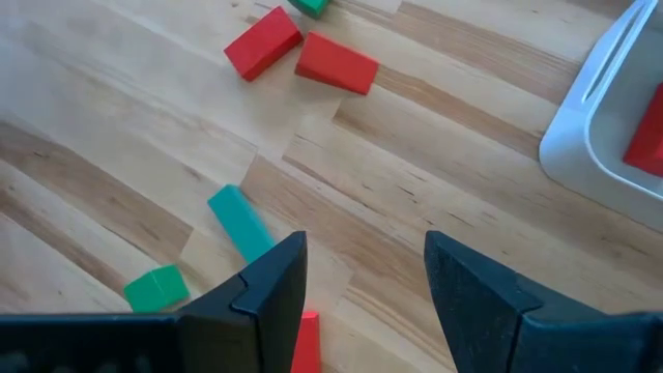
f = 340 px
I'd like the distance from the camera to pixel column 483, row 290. 0.070 metres
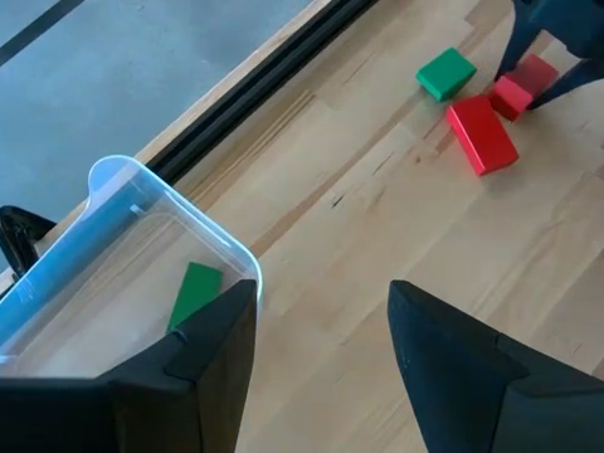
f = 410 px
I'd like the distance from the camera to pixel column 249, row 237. 0.322 metres
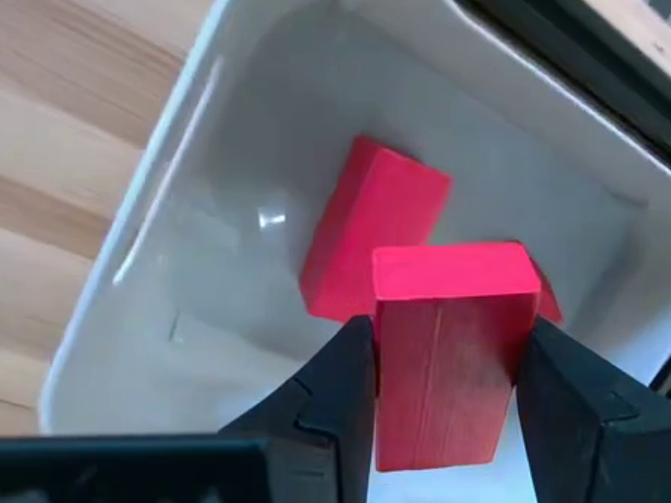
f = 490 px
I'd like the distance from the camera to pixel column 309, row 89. 0.174 metres
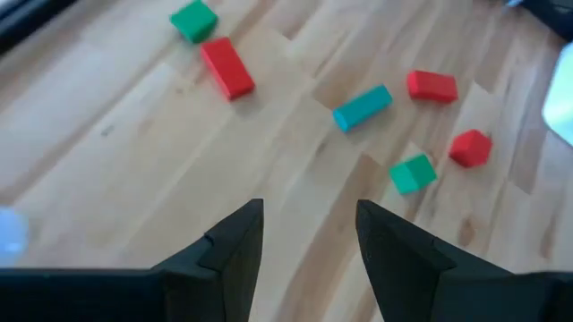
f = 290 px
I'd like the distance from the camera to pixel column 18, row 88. 0.247 metres
